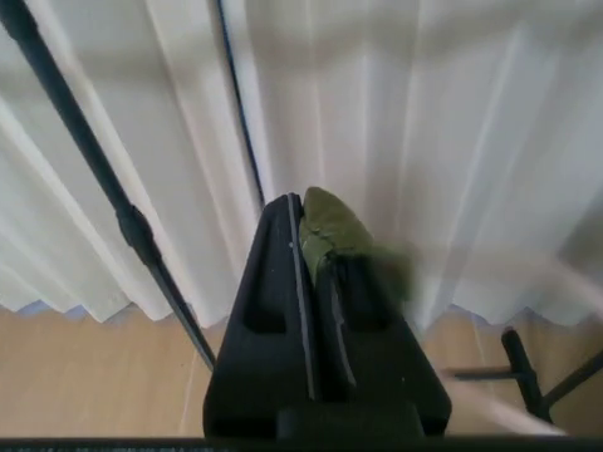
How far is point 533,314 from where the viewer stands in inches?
48.05

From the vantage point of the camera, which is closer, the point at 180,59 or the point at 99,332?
the point at 180,59

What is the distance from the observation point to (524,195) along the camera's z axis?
85.2 centimetres

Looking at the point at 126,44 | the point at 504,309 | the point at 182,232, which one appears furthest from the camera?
the point at 504,309

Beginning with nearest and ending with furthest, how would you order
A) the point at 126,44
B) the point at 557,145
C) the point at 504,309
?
the point at 126,44 < the point at 557,145 < the point at 504,309

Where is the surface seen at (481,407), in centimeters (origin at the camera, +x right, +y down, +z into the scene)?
(47.1, 47.7, 109.1)

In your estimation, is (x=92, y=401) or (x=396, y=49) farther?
(x=92, y=401)

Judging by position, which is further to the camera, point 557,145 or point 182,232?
point 182,232

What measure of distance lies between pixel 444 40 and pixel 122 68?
1.610 feet

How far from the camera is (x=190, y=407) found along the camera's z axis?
1139 millimetres

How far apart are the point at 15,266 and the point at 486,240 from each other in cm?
128.0

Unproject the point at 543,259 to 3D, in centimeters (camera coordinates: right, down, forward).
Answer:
(54.6, 7.5, 95.5)

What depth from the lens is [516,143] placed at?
2.523 feet

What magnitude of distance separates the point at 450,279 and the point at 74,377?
1.159 m

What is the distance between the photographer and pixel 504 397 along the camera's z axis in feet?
3.618

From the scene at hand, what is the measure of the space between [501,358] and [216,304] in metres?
0.823

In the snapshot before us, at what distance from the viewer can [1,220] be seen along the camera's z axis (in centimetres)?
90.7

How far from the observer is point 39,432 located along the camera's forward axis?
112.4 cm

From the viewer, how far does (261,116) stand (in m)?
0.638

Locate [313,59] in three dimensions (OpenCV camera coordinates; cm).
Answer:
(1.8, -26.1, 63.6)

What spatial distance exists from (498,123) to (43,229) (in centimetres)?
102.6

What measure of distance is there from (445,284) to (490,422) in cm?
37.5

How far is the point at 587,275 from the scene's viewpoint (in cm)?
102.2
